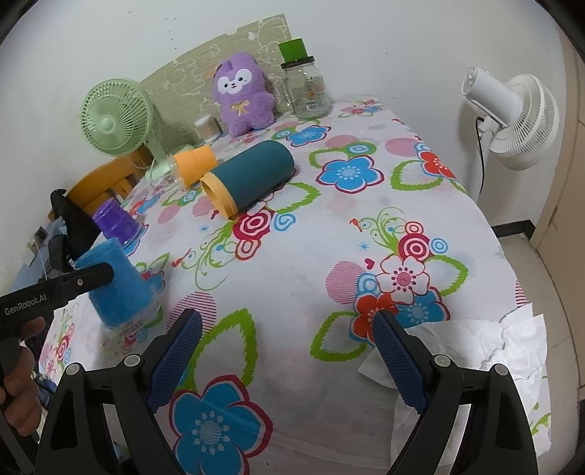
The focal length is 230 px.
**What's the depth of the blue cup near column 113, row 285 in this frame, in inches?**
6.2

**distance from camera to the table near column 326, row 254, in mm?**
197

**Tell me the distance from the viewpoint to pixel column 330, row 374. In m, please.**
0.127

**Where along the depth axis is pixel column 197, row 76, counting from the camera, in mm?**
507

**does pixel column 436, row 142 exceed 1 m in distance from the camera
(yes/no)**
no

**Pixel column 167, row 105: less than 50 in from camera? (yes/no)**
yes

